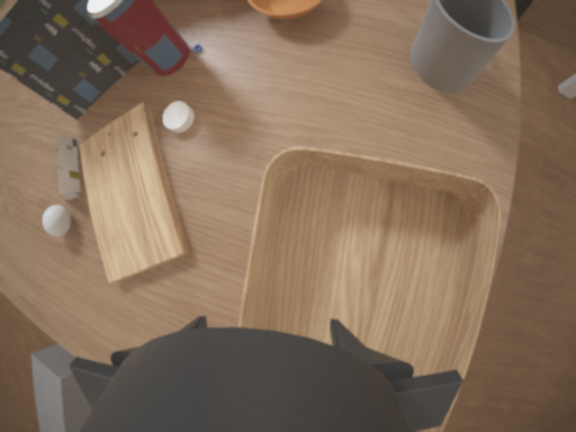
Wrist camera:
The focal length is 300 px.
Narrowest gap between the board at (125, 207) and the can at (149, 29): 4 cm
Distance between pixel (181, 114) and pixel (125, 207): 12 cm
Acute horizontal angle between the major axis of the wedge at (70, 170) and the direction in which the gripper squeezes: 75°
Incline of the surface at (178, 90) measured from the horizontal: 0°
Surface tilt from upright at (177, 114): 90°
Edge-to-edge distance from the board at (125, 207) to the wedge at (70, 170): 2 cm
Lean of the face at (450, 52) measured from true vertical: 0°
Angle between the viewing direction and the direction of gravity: 9°
